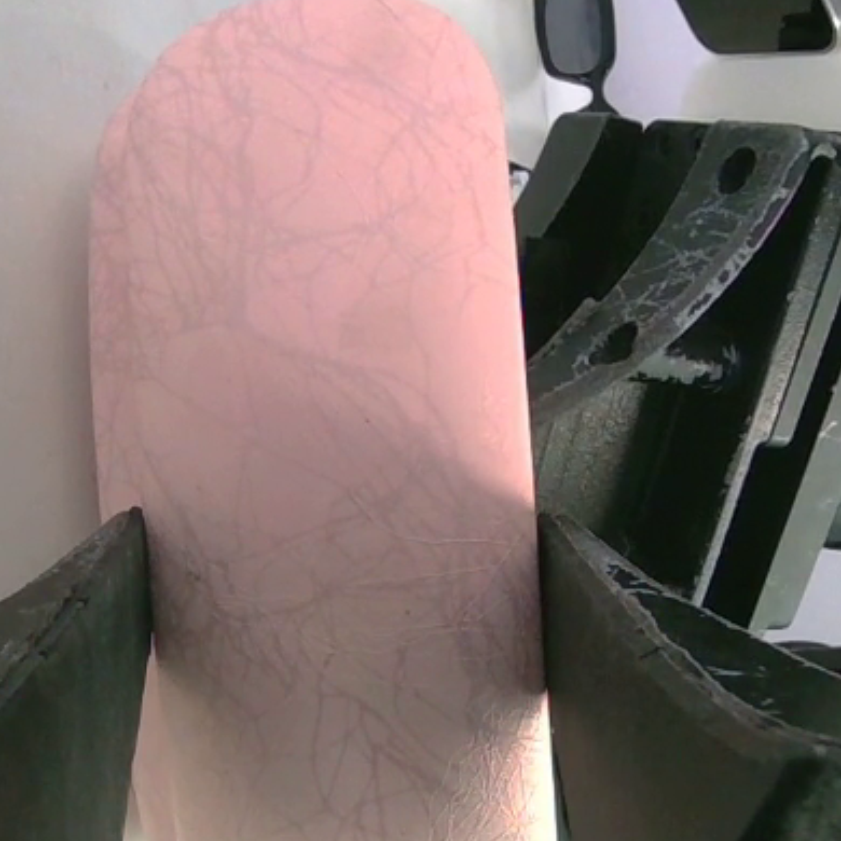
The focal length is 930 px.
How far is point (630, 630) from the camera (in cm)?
9.9
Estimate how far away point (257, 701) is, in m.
0.134
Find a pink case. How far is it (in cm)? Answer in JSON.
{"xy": [311, 434], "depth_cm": 13.2}
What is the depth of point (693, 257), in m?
0.147
